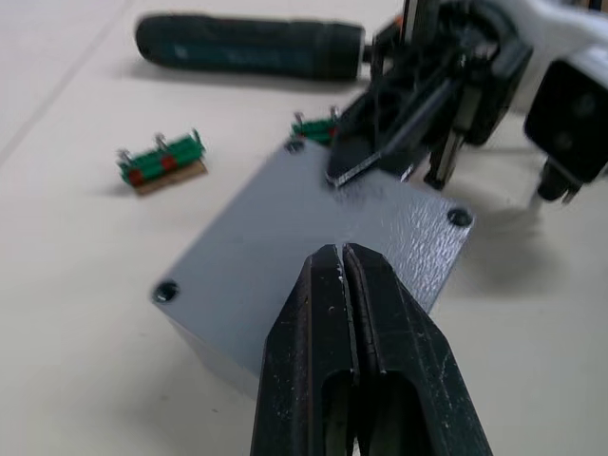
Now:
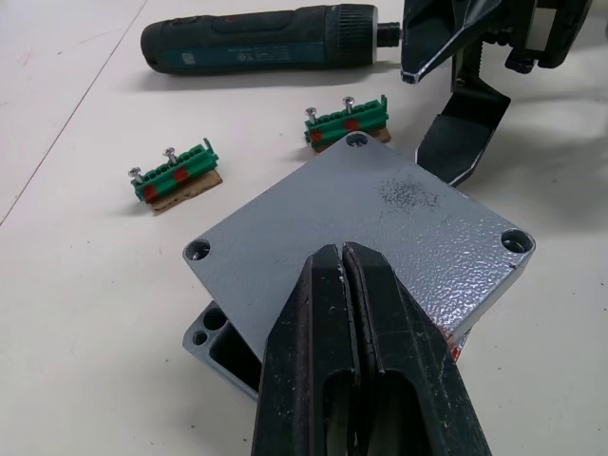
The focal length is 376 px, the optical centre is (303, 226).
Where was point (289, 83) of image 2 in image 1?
[276, 87]
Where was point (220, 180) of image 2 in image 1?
[206, 171]
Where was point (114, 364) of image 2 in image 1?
[92, 335]
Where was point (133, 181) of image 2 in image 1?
[120, 163]
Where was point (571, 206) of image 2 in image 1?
[518, 221]
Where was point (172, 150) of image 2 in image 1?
[161, 136]
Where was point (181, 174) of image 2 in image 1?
[169, 161]
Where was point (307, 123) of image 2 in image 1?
[293, 125]
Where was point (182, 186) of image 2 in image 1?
[169, 173]
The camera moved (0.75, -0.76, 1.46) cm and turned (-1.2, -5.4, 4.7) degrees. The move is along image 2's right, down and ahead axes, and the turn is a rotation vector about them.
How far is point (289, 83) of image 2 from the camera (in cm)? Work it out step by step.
In image 1: (276, 87)
Lens distortion: small
Without the rotation = (276, 87) rotated by (1.2, 5.4, -4.7) degrees = (300, 80)
Shift in x = 300 − 289 = 11 px
Pixels from centre = 300 − 303 = -3 px
Depth = (focal length × move right − pixels from centre × move ahead) ÷ shift = (376 × 0.75 − (-3) × 1.46) ÷ 11 = (282 − (-4.38)) ÷ 11 = 286.38 ÷ 11 = 26.0 cm
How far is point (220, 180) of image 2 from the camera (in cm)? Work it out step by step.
In image 1: (206, 171)
Lens distortion: small
Without the rotation = (206, 171) rotated by (1.2, 5.4, -4.7) degrees = (238, 171)
Shift in x = 238 − 220 = 18 px
Pixels from centre = 238 − 303 = -65 px
Depth = (focal length × move right − pixels from centre × move ahead) ÷ shift = (376 × 0.75 − (-65) × 1.46) ÷ 18 = (282 − (-94.9)) ÷ 18 = 376.9 ÷ 18 = 20.9 cm
